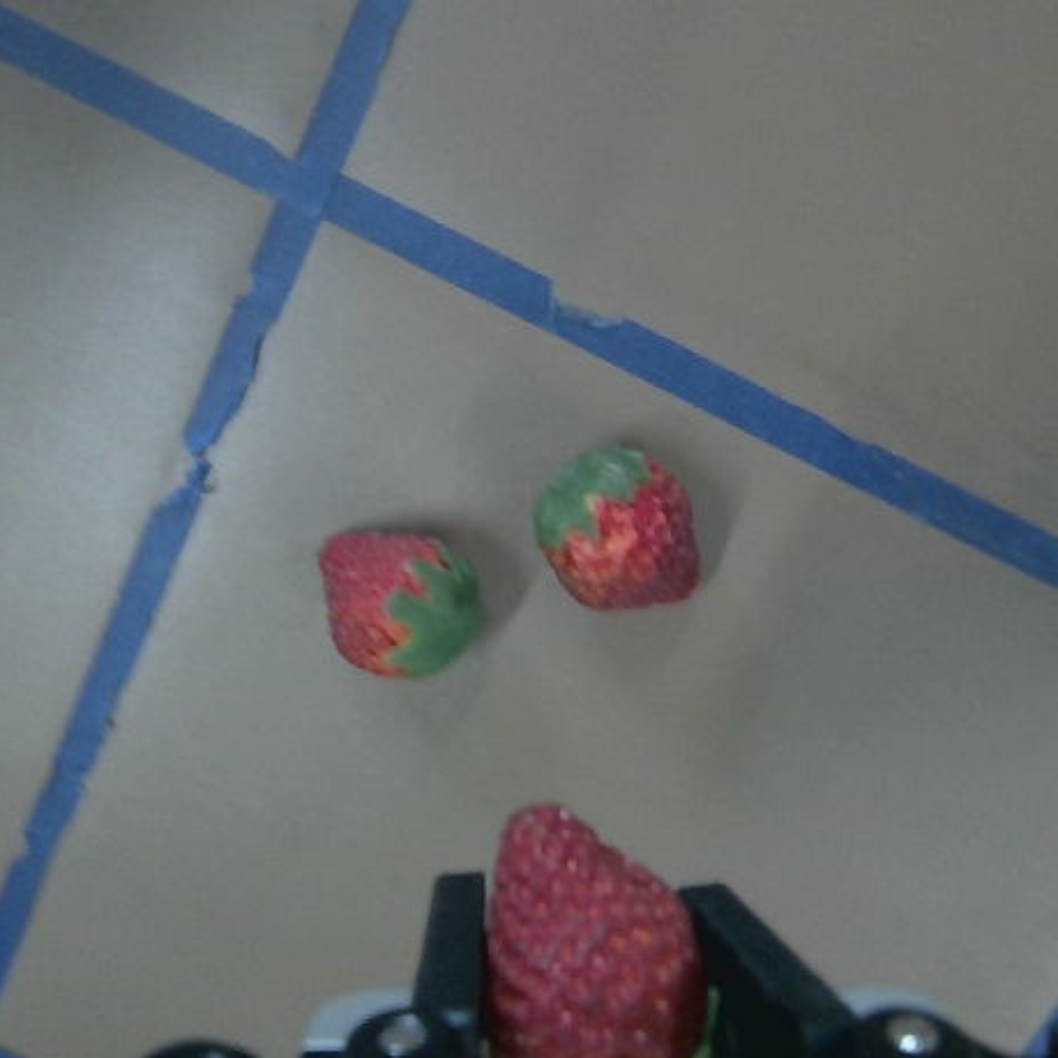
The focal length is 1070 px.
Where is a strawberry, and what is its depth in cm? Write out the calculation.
Location: (593, 1001)
Edge pixels: (487, 955), (699, 955)
Size in pixels = 699 − 487 = 212 px
Actual size ≈ 2.6 cm
Depth = focal length × actual size / size in pixels = 1070 × 2.6 / 212 = 13.1 cm
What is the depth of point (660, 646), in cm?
24.1
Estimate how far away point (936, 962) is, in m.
0.256
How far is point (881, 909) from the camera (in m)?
0.253
